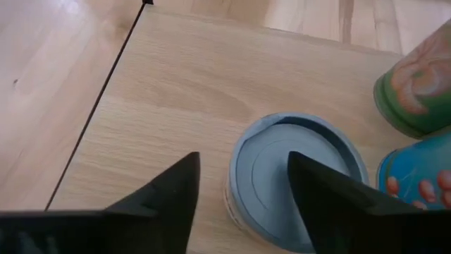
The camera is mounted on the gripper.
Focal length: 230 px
Work out how far the green can is from the camera's viewpoint.
(A) 7 centimeters (B) 16 centimeters
Answer: B
Is the green can on the gripper's right or left side?
(A) left (B) right
Answer: B
